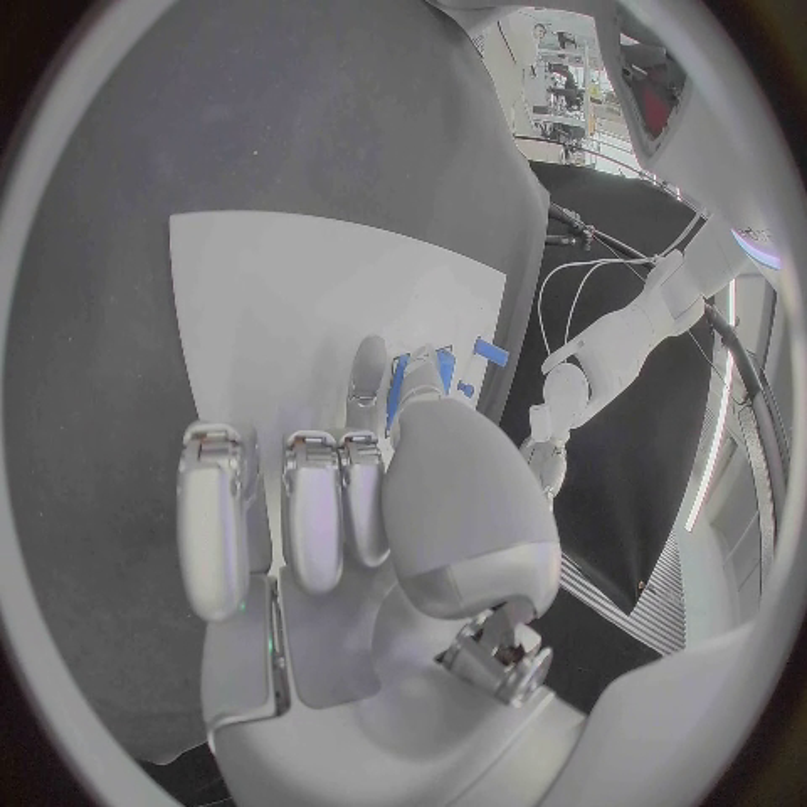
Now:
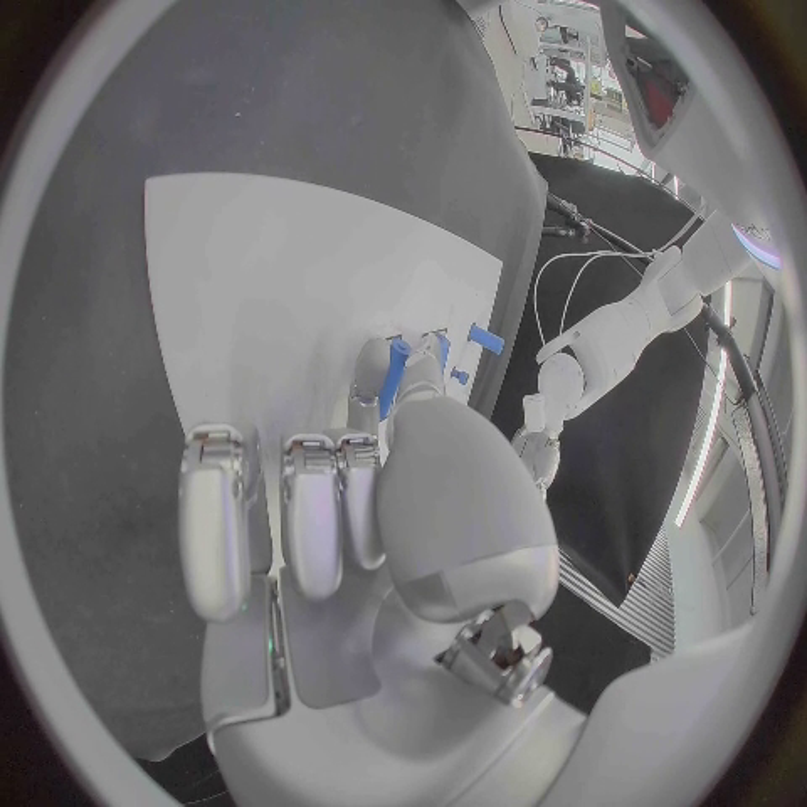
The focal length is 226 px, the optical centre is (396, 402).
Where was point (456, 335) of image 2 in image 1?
[461, 349]
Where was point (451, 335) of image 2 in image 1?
[456, 350]
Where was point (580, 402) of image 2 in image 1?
[586, 411]
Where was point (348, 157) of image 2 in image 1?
[357, 186]
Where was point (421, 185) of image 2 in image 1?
[425, 208]
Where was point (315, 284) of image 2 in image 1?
[328, 308]
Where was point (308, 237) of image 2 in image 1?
[321, 264]
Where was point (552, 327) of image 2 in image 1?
[557, 337]
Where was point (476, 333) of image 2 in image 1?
[481, 347]
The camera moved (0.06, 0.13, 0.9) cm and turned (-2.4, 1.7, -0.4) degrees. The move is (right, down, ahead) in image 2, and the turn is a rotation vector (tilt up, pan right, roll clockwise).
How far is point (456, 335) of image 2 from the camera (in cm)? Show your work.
Match in image 1: (461, 349)
Lens distortion: too large to triangulate
Depth by eye: about 26.1 cm
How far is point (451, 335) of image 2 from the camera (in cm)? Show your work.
Match in image 1: (456, 350)
Lens distortion: too large to triangulate
Depth by eye: about 25.0 cm
